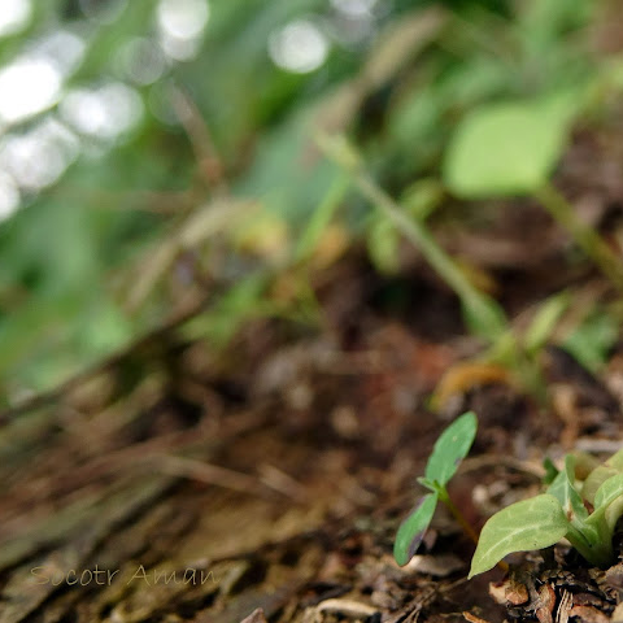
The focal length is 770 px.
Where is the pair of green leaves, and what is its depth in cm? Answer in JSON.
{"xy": [573, 509], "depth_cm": 11.0}
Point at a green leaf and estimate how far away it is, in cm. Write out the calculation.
Location: (508, 147)
Opposite edges: (445, 182), (576, 108)
Span in pixels = √((576 − 445)² + (182 − 108)²) = 150 px
Actual span ≈ 3.7 cm
Distance = focal length × actual span ÷ span in pixels = 770 × 3.7 ÷ 150 = 19.0 cm
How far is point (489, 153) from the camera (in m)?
0.190
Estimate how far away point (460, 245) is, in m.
0.252
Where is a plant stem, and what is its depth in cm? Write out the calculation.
Location: (419, 238)
Opposite edges: (321, 134), (502, 334)
Span in pixels = √((502 − 321)² + (334 − 134)²) = 270 px
Actual span ≈ 5.8 cm
Distance = focal length × actual span ÷ span in pixels = 770 × 5.8 ÷ 270 = 16.5 cm
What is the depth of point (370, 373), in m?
0.226
